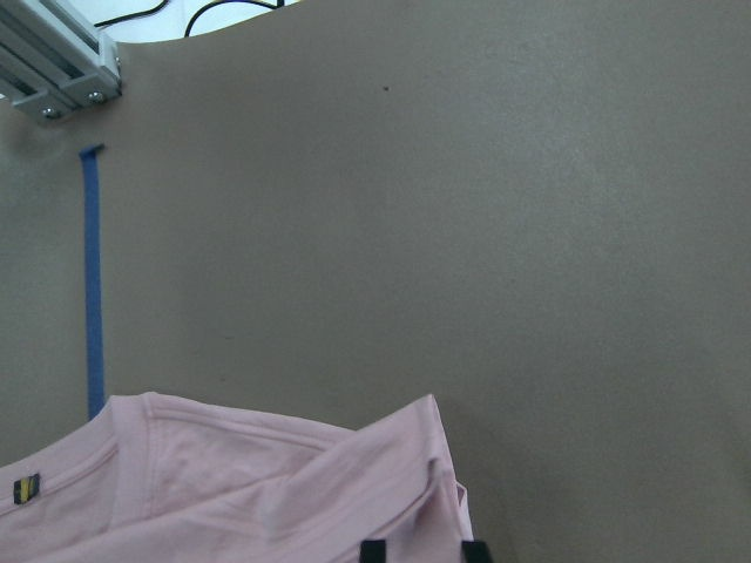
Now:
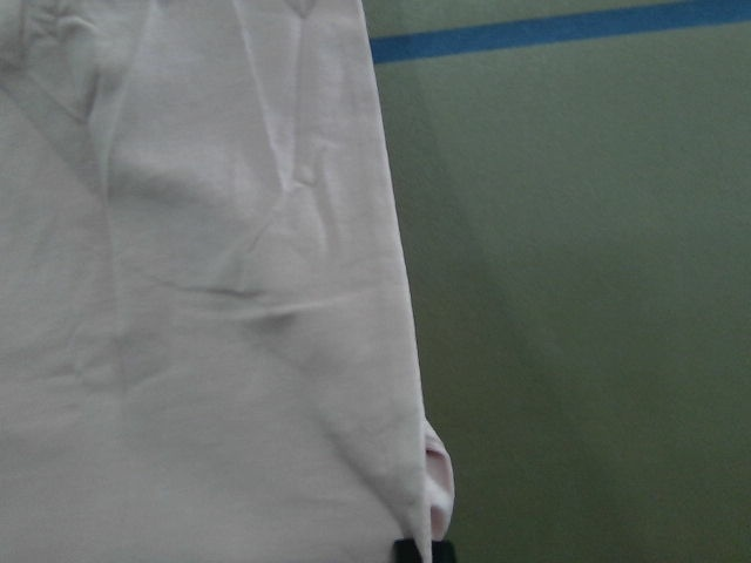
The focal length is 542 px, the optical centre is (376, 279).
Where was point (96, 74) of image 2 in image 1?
out of view
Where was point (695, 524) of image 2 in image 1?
out of view
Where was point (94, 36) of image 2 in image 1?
out of view
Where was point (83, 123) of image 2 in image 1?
out of view
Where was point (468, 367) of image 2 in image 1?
out of view
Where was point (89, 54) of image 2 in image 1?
out of view
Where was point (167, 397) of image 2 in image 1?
out of view
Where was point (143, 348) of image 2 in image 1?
out of view
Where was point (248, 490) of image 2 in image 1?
out of view
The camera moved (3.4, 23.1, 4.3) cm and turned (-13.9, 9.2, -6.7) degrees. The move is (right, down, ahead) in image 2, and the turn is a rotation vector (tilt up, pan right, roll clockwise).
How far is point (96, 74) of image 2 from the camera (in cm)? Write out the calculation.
Same point in image 1: out of view, so can't triangulate
Depth by eye ≈ 19.9 cm
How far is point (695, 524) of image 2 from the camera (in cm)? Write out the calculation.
Same point in image 1: out of view, so can't triangulate
Depth by eye ≈ 18.9 cm
